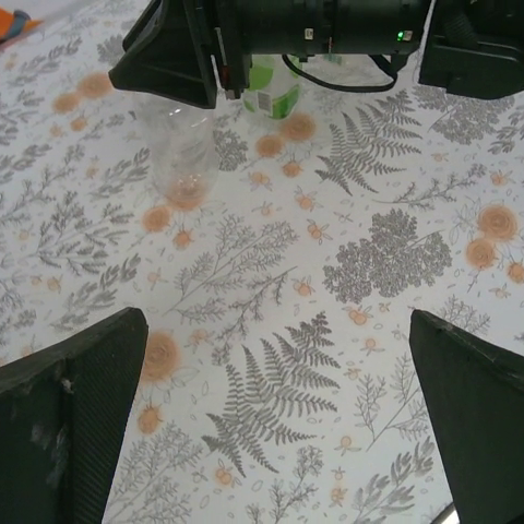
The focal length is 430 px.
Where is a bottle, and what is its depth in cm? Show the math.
Pixel: (178, 130)
Opposite edges: (151, 152), (215, 144)
Size in pixels = √((215 - 151)² + (152 - 144)²) = 64 px
Physical size ≈ 7.2 cm
Depth = focal length · physical size / size in pixels = 430 · 7.2 / 64 = 48.4 cm
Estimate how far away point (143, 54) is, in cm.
28.2
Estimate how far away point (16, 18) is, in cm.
56.1
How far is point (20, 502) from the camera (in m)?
0.080
